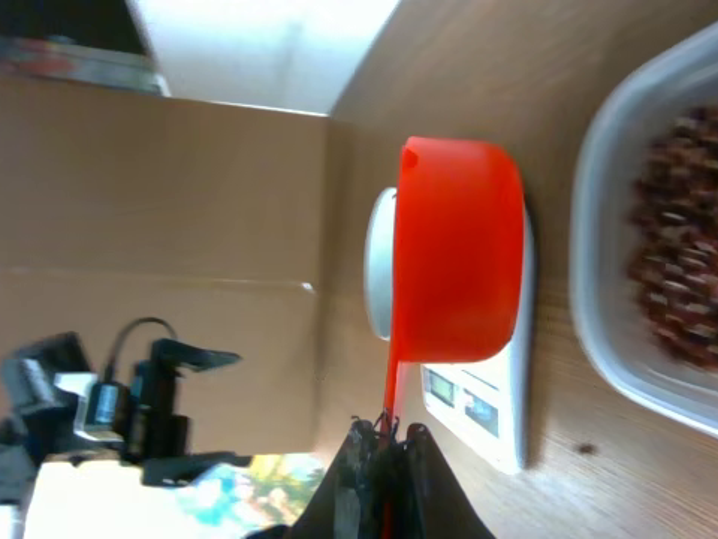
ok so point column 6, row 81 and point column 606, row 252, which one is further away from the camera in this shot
Point column 6, row 81.
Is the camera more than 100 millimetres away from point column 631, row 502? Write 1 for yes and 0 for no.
1
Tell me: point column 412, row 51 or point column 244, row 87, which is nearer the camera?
Point column 412, row 51.
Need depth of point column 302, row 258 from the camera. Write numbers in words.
One thousand one hundred eighty-six millimetres.
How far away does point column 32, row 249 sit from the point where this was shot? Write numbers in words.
One thousand seventy-three millimetres.
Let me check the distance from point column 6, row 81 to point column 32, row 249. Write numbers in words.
Three hundred fifty-seven millimetres.
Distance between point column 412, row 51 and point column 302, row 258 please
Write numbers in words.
Six hundred fifty-eight millimetres.
